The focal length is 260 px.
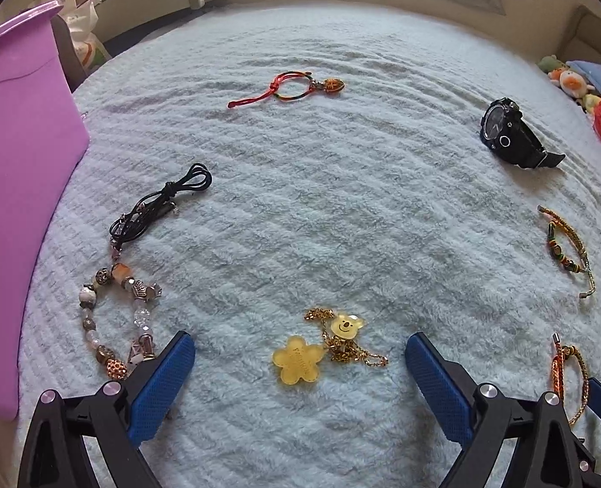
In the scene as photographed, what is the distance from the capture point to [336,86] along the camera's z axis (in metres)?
0.213

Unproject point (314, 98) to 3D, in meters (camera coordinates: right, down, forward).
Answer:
(0.013, -0.129, 0.207)

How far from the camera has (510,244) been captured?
12.6 centimetres

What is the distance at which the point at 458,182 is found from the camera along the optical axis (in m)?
0.152

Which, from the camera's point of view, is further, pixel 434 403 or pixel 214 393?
pixel 214 393

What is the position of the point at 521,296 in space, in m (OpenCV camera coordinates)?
(0.126, 0.027, 0.108)

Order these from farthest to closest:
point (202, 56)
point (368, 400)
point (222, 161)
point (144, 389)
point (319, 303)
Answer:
point (202, 56)
point (222, 161)
point (319, 303)
point (368, 400)
point (144, 389)

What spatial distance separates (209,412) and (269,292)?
0.061m

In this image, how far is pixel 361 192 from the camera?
0.146 metres

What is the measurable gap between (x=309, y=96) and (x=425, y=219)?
152mm

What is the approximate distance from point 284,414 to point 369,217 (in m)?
0.105

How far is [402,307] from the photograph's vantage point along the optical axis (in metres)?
0.111

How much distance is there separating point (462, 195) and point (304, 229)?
0.108m

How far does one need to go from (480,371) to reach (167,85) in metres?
0.401

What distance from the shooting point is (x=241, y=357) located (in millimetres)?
101

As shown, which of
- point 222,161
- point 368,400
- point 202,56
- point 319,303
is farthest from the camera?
point 202,56

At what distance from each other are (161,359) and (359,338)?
0.081 meters

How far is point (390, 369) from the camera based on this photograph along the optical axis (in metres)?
0.097

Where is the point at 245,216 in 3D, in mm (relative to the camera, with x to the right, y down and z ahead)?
(-29, -15, 139)

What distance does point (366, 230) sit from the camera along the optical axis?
13.2 cm

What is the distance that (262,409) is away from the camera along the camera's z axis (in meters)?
0.090

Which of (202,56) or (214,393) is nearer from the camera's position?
(214,393)
